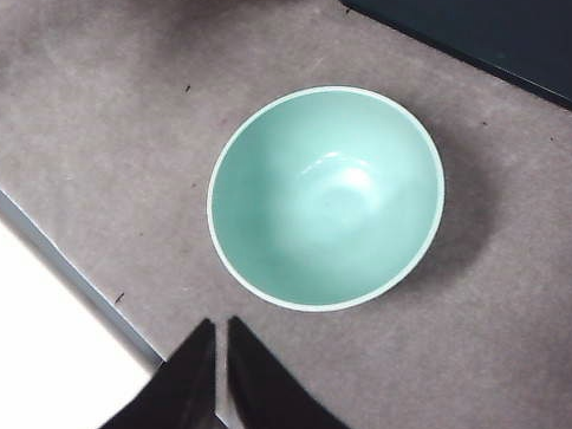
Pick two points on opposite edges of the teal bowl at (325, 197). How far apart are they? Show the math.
True span ≈ 12.3 cm
Opposite edges: (208, 198), (443, 198)
Apparent span = 443 − 208 = 235 px
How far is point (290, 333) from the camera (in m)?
0.314
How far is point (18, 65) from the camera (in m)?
0.472
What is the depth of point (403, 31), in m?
0.337
